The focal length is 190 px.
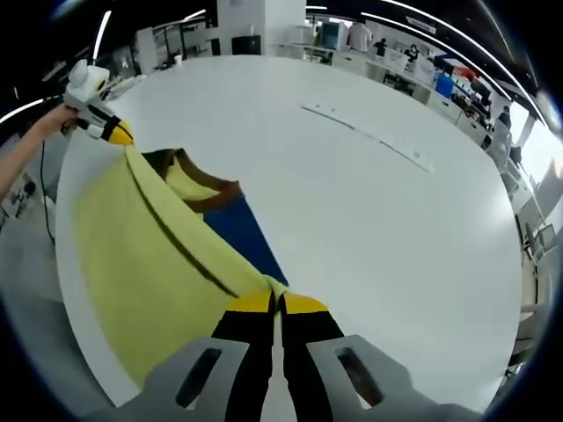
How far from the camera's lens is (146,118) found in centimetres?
36.5

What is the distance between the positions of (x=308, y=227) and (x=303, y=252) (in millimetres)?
29

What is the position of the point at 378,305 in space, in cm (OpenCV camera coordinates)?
(9.3, 8.7, 14.0)

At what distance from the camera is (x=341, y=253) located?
17.2 cm

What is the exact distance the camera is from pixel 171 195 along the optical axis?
0.604ft

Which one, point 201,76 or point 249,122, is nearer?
point 249,122

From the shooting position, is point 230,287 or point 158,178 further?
point 158,178

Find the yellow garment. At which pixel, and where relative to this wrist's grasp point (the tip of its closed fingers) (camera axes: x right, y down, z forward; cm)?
(133, 255), offset (-16.9, -0.8, 2.5)

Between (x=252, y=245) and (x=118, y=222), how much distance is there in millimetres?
183

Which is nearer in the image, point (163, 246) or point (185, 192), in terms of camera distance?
point (163, 246)

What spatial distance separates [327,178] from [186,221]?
0.172m

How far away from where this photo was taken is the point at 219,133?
0.290 m

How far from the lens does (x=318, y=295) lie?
0.149 m

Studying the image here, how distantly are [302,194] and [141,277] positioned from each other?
0.199 meters

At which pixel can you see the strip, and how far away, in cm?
(369, 131), 30.9 cm

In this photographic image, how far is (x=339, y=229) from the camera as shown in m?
0.187

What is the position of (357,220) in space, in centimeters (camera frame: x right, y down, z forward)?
(8.7, 0.9, 19.4)

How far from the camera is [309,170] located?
237 millimetres

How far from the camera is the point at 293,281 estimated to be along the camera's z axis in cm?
15.6
